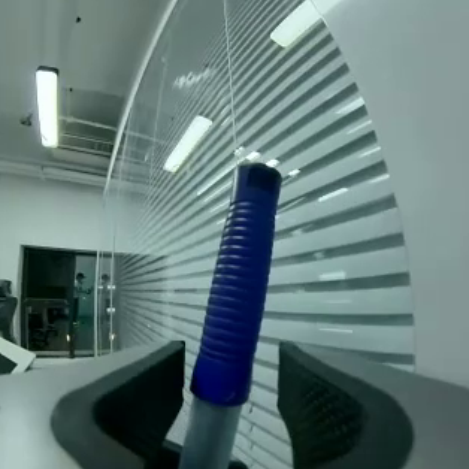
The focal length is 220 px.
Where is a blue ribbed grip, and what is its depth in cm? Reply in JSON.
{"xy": [242, 271], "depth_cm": 12.0}
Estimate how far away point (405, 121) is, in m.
0.104
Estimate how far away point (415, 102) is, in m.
0.097
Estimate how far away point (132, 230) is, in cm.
85.0
